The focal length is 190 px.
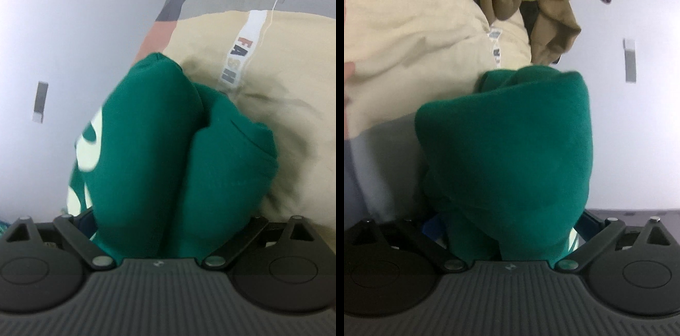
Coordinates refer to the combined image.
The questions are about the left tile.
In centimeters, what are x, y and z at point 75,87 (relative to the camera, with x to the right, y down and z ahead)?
(-70.1, -60.8, 124.0)

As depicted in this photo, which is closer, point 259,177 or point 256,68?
point 259,177

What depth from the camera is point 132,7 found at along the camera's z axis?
3.418 ft

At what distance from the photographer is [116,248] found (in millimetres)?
100

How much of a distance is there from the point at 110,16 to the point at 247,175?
60.40 inches

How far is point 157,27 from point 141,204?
16.48 inches

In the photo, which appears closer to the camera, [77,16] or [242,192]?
[242,192]

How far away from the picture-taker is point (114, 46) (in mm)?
1176

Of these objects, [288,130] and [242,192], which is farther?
[288,130]

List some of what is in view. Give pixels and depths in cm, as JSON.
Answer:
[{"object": "white printed strip", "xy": [239, 60], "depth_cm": 14.5}, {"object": "beige garment", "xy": [299, 103], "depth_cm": 9.5}]

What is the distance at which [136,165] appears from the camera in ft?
0.30

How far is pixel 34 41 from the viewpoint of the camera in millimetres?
932

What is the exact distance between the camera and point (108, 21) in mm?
1051

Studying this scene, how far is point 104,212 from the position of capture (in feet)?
0.32

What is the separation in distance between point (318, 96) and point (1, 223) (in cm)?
267.0

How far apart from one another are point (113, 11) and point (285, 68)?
1495mm

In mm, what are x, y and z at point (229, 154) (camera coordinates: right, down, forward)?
(26, -6, 79)

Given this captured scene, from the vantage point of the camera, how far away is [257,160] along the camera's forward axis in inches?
2.96
